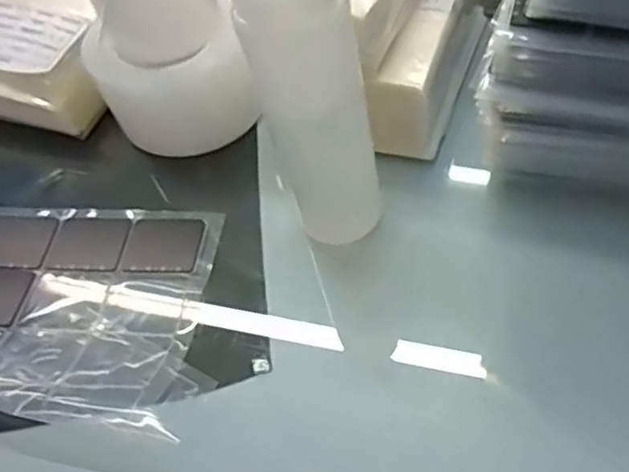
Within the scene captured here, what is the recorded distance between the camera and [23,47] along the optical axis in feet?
1.977

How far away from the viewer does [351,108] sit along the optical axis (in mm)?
420

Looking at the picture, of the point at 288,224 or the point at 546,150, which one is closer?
the point at 546,150

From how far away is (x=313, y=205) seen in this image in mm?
475

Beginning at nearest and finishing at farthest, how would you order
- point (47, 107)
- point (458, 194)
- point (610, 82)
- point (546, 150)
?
1. point (610, 82)
2. point (546, 150)
3. point (458, 194)
4. point (47, 107)

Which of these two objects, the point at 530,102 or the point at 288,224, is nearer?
the point at 530,102

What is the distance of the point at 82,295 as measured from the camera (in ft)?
1.659

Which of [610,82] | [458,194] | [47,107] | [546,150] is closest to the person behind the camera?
[610,82]

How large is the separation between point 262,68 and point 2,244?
279 mm

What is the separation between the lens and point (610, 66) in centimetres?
39.7

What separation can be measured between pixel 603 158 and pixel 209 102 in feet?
1.041

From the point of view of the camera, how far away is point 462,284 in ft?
1.899

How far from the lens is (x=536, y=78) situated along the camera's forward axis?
0.424m

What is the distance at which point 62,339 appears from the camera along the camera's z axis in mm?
477

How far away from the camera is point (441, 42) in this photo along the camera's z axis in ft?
1.657

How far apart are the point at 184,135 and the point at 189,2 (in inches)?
4.17

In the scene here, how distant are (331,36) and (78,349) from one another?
0.886 ft

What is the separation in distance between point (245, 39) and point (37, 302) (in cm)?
25.7

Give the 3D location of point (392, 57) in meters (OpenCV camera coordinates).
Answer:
(0.060, -0.127, 0.486)

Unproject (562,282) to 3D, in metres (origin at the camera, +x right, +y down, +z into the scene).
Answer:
(0.220, 0.039, 0.537)

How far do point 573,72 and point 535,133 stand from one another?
0.154 feet

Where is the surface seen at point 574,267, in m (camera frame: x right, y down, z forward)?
(0.224, 0.026, 0.522)

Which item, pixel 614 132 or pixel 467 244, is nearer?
pixel 614 132
